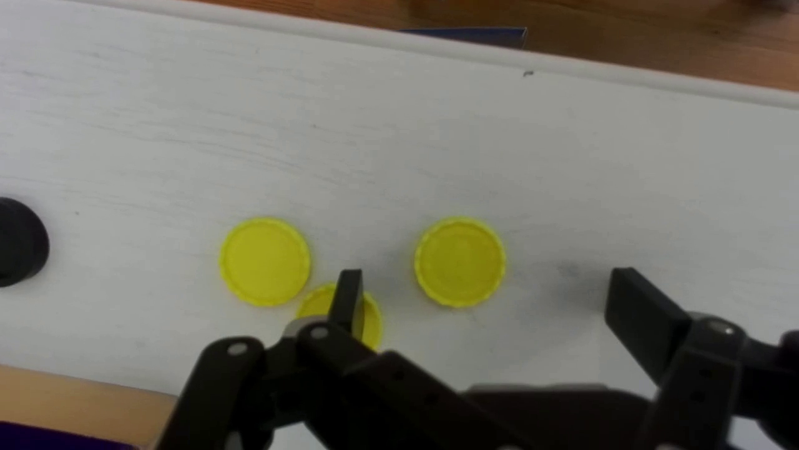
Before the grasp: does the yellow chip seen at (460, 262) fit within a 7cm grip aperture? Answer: Yep.
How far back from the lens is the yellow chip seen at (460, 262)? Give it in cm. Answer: Around 16.1cm.
